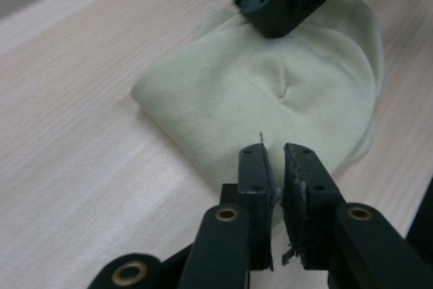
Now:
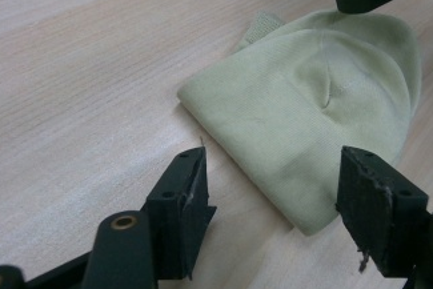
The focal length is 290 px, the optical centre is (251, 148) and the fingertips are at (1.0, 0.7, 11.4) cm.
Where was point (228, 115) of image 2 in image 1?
[179, 113]
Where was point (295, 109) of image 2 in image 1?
[249, 103]
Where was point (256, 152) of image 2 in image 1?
[208, 152]
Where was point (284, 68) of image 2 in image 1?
[237, 60]
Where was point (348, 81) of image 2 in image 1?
[302, 68]
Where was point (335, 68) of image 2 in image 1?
[288, 56]
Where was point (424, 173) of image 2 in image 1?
[404, 135]
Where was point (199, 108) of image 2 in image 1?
[151, 108]
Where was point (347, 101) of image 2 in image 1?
[303, 89]
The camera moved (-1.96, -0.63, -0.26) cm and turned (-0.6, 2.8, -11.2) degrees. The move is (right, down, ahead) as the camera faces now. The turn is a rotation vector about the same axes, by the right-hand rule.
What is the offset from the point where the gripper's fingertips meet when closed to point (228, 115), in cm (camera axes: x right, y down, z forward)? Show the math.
Match in image 1: (179, 113)
Lens distortion: small
With the camera's turn undone = (179, 113) rotated by (0.6, -2.8, 11.2) degrees = (172, 95)
Shift in x = 172 - 228 = -56 px
Pixels from centre = 172 - 251 = -79 px
Depth = (focal length * move right - pixels from centre * move ahead) / shift = (290 * (-1.96) - (-79) * (-0.26)) / (-56) = (-568.4 - 20.54) / (-56) = -588.94 / (-56) = 10.5 cm
Right of the camera = (x - centre x) * depth / focal length = (228 - 251) * 10.5 / 290 = -0.8 cm
Down from the camera = (y - centre y) * depth / focal length = (115 - 148) * 10.5 / 290 = -1.2 cm
From the fingertips = (right, down, depth) - fingertips = (-0.8, -1.2, 10.5) - (1.0, 0.7, 11.4) = (-1.8, -1.9, -0.9) cm
Between the fingers? no
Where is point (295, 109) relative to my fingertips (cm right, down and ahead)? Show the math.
Match in image 1: (249, 103)
Lens distortion: small
With the camera's turn undone = (249, 103) rotated by (0.6, -2.8, 11.2) degrees = (244, 99)
Shift in x = 244 - 295 = -51 px
Pixels from centre = 244 - 251 = -7 px
Depth = (focal length * move right - pixels from centre * move ahead) / shift = (290 * (-1.96) - (-7) * (-0.26)) / (-51) = (-568.4 - 1.82) / (-51) = -570.22 / (-51) = 11.2 cm
Right of the camera = (x - centre x) * depth / focal length = (295 - 251) * 11.2 / 290 = 1.7 cm
Down from the camera = (y - centre y) * depth / focal length = (109 - 148) * 11.2 / 290 = -1.5 cm
From the fingertips = (right, down, depth) - fingertips = (1.7, -1.5, 11.2) - (1.0, 0.7, 11.4) = (0.7, -2.2, -0.2) cm
Between the fingers? no
